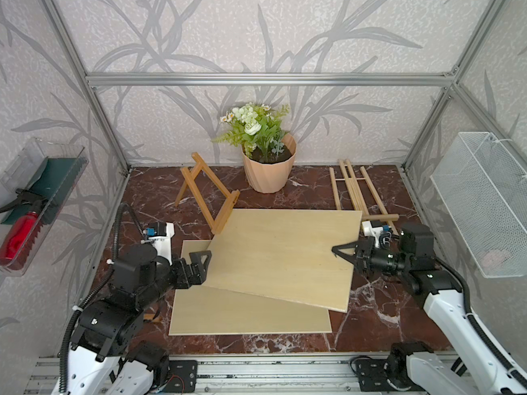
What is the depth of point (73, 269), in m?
0.933
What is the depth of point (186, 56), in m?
0.921
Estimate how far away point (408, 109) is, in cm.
107.7
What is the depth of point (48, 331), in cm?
82.3
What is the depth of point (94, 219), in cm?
105.6
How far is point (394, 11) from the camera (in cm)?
83.1
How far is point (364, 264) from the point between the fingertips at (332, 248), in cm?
9.5
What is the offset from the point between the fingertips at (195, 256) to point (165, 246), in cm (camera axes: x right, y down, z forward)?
-4.5, -4.2, -9.1
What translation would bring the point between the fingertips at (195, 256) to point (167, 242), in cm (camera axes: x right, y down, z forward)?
-4.0, -4.9, -9.0
